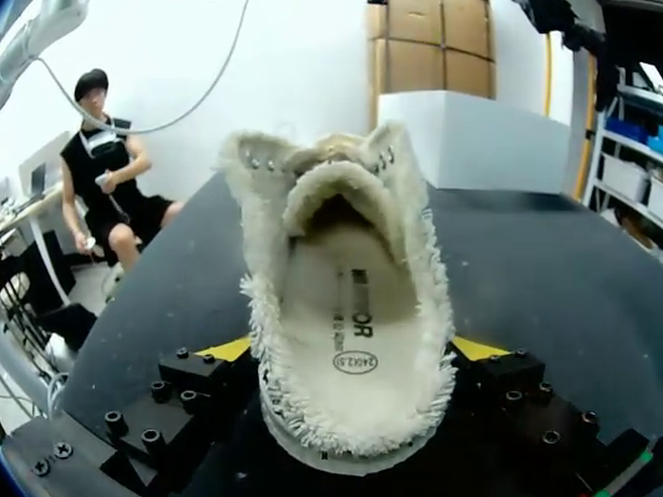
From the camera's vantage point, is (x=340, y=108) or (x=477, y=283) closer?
(x=477, y=283)

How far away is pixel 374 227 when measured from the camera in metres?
0.154

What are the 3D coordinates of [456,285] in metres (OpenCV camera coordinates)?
(0.086, 0.026, 0.167)

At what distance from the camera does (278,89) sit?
1255 mm

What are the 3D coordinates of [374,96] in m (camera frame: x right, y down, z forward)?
(0.215, -0.816, 1.238)

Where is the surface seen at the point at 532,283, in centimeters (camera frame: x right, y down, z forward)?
(15.5, 2.8, 16.0)

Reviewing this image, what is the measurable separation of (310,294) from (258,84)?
4.923ft

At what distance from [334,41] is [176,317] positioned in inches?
60.65

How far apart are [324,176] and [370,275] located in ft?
0.190

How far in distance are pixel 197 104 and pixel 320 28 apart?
0.824 metres

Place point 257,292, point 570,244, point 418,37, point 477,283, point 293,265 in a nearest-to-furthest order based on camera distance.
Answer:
point 257,292 → point 293,265 → point 477,283 → point 570,244 → point 418,37

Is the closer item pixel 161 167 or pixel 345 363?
pixel 345 363

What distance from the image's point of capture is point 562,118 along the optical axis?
0.826 meters

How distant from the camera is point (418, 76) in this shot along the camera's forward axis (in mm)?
1163

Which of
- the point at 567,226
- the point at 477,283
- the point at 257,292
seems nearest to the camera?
the point at 257,292

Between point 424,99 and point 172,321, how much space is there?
0.413m

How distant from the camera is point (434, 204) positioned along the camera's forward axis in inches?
11.69

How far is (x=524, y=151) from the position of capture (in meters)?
0.320

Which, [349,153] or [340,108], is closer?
[349,153]

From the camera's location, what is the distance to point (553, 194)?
35.3 centimetres

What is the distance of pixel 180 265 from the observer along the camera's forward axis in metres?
0.200

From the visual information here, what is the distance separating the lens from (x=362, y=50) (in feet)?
3.822

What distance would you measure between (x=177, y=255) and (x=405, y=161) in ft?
0.681
